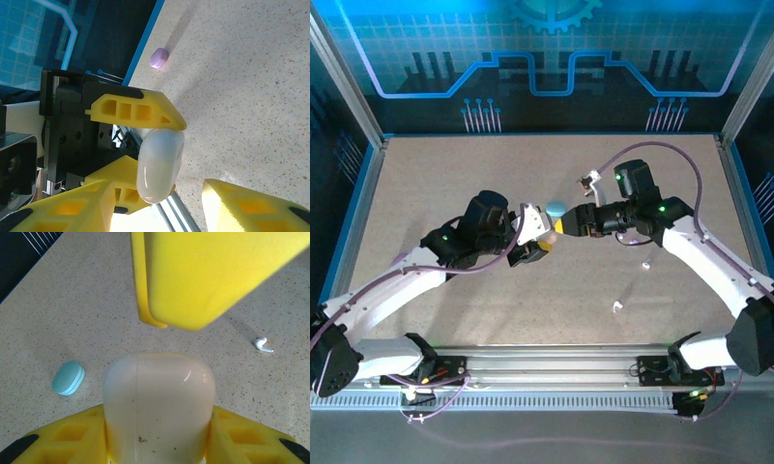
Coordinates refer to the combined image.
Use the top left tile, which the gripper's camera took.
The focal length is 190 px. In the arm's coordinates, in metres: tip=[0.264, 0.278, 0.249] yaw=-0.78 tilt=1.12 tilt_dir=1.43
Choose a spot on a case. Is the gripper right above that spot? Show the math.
Case: at (161, 164)
Where the gripper would land: (308, 185)
Error right in the image ≈ -0.003 m
Error up in the image ≈ 0.012 m
Image right, in the arm's axes = (cos(yaw), sin(yaw)) = (cos(-0.78), sin(-0.78)) = (0.711, -0.703)
Image up, in the arm's axes = (-sin(yaw), cos(yaw)) = (0.703, 0.711)
Move = error right × image right + error up × image up = -0.003 × (0.711, -0.703) + 0.012 × (0.703, 0.711) = (0.006, 0.011) m
New position = tip + move = (0.264, 0.278) + (0.006, 0.011) = (0.270, 0.289) m
Distance to move = √(0.006² + 0.011²) = 0.013 m
Lined up (within 0.02 m)? 0.013 < 0.02, so yes
